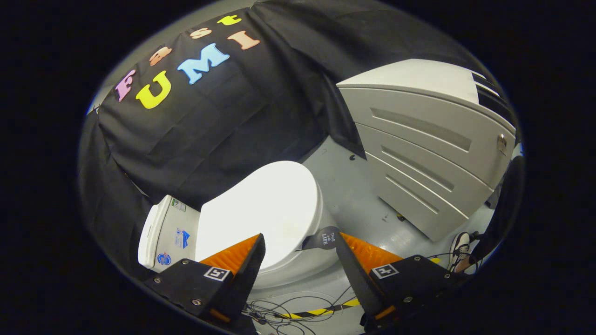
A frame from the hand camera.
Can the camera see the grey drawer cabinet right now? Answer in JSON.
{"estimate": true}
